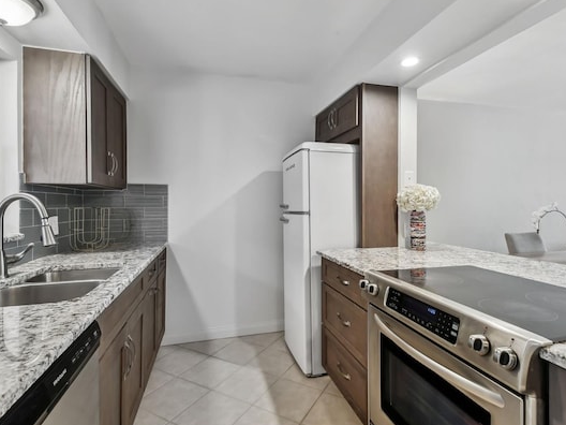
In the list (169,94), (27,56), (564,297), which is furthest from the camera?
(169,94)

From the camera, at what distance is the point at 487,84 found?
303 centimetres

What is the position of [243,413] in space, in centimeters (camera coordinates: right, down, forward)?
(-23, 118, 185)

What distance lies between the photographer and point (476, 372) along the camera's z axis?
0.86m

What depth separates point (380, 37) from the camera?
188 centimetres

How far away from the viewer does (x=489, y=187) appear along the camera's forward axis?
363 cm

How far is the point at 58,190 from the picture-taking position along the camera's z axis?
2.27 meters

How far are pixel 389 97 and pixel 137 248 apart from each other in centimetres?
221

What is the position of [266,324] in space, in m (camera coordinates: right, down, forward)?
(-0.16, 1.08, 3.00)

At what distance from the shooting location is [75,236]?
2.48 meters

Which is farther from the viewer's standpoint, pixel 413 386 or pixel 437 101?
pixel 437 101

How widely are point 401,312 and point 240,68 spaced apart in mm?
2398

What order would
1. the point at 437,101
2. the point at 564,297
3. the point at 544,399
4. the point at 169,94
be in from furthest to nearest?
the point at 437,101 → the point at 169,94 → the point at 564,297 → the point at 544,399

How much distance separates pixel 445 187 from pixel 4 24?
3.80 m

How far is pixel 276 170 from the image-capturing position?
3008 millimetres

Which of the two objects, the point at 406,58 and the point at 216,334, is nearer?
the point at 406,58

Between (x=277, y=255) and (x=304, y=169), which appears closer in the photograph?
(x=304, y=169)

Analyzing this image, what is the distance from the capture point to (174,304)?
282 centimetres

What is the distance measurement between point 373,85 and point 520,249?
2.24 metres

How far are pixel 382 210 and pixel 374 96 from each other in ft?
2.76

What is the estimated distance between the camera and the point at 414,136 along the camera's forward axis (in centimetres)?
231

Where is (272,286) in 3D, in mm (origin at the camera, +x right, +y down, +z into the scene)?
(-95, 710, 3012)

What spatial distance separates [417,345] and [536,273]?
77cm
